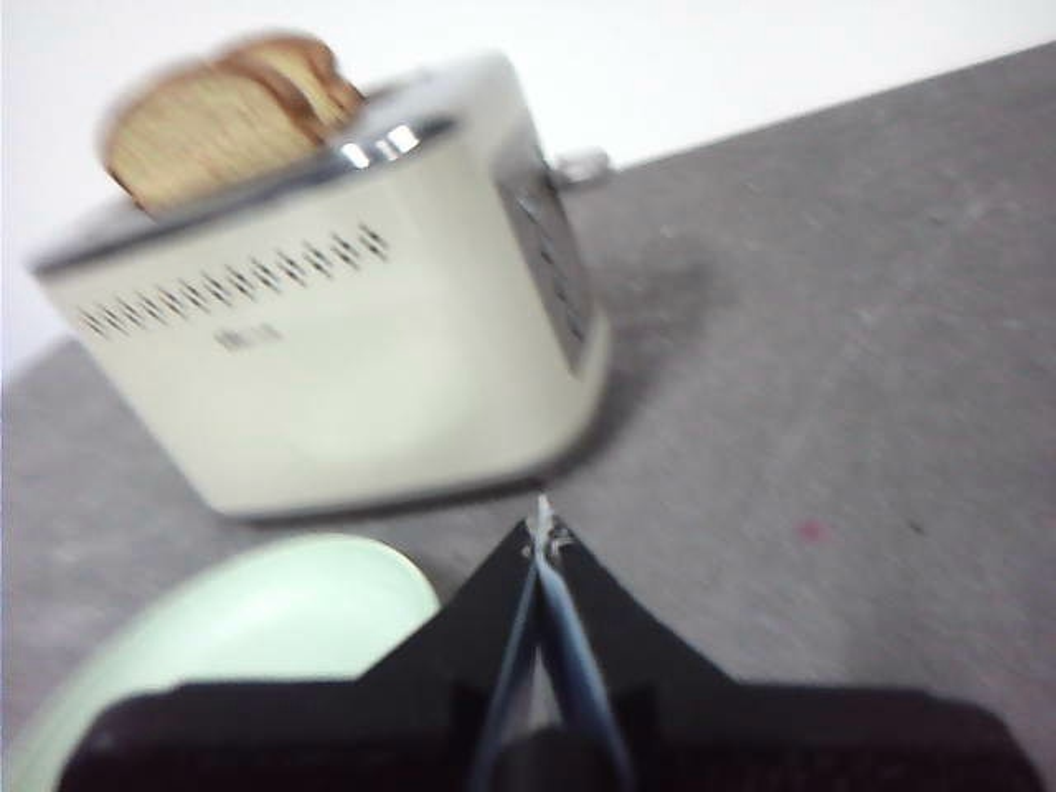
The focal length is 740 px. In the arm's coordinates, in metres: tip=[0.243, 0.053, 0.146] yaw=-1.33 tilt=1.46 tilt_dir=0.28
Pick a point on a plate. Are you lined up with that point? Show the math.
Plate: at (231, 644)
Where the gripper would land if it went straight down: below the picture
Error right in the picture ≈ -0.195 m
Error up in the picture ≈ 0.150 m
Picture right, in the arm's axes = (cos(yaw), sin(yaw)) = (cos(-1.33), sin(-1.33)) = (0.238, -0.971)
Picture up, in the arm's axes = (-sin(yaw), cos(yaw)) = (0.971, 0.238)
Move = error right × picture right + error up × picture up = -0.195 × (0.238, -0.971) + 0.150 × (0.971, 0.238) = (0.099, 0.225) m
New position = tip + move = (0.243, 0.053) + (0.099, 0.225) = (0.342, 0.278) m
Length of the move = √(0.099² + 0.225²) = 0.246 m
Lined up (within 0.02 m)? 0.246 ≥ 0.02, so no
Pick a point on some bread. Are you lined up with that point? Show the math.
Bread: at (198, 132)
Where the gripper would land if it went straight down: below the picture
Error right in the picture ≈ -0.133 m
Error up in the picture ≈ 0.234 m
Picture right, in the arm's axes = (cos(yaw), sin(yaw)) = (cos(-1.33), sin(-1.33)) = (0.238, -0.971)
Picture up, in the arm's axes = (-sin(yaw), cos(yaw)) = (0.971, 0.238)
Move = error right × picture right + error up × picture up = -0.133 × (0.238, -0.971) + 0.234 × (0.971, 0.238) = (0.196, 0.185) m
New position = tip + move = (0.243, 0.053) + (0.196, 0.185) = (0.439, 0.238) m
Length of the move = √(0.196² + 0.185²) = 0.270 m
Lined up (within 0.02 m)? 0.270 ≥ 0.02, so no
